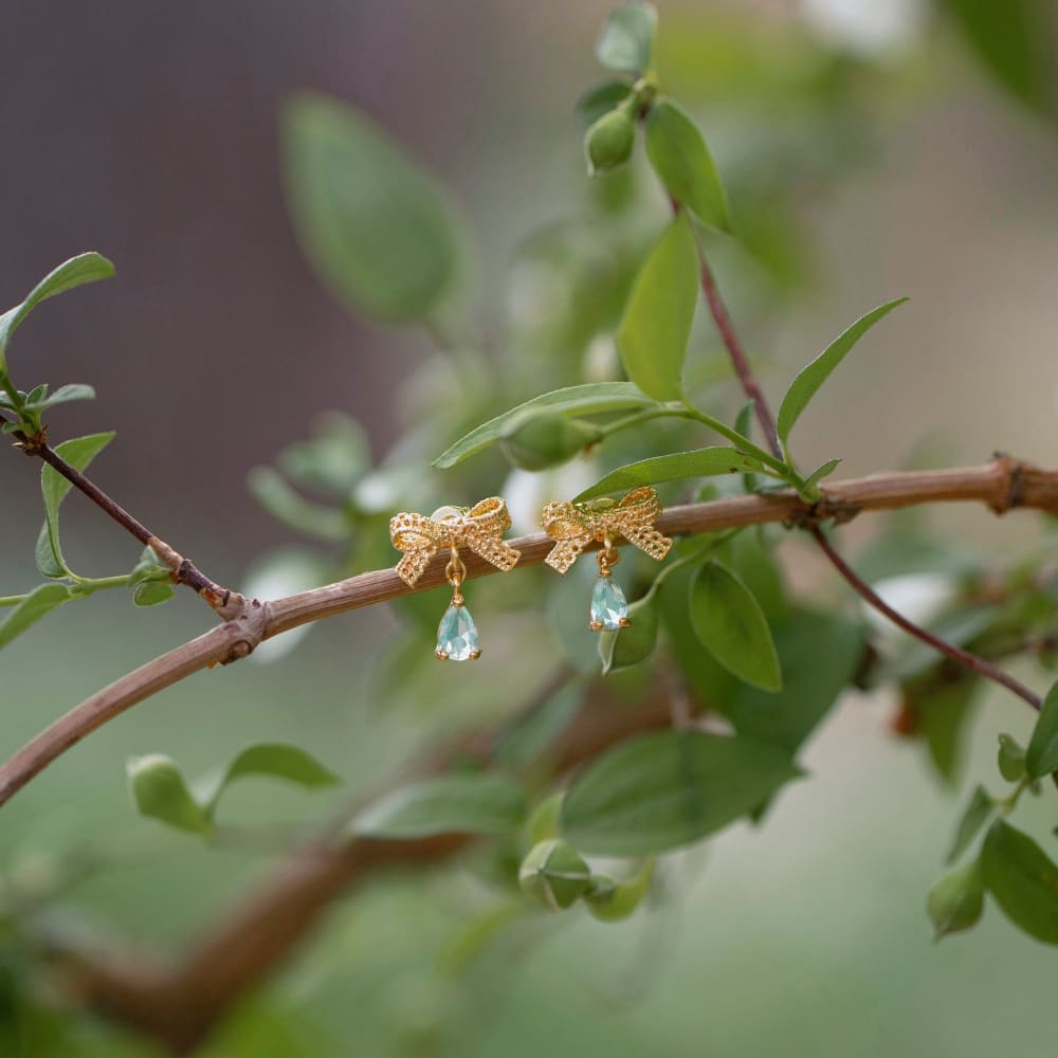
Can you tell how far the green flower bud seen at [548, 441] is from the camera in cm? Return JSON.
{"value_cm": 18.4}

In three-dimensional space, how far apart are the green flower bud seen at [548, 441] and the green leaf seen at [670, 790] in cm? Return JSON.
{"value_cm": 7.6}

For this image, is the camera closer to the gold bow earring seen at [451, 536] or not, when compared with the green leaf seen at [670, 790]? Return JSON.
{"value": true}

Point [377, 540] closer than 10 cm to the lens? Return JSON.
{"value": false}

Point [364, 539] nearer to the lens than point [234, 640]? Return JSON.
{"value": false}

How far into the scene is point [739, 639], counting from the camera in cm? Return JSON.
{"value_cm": 21.0}

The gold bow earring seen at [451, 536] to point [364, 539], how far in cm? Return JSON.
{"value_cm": 8.8}

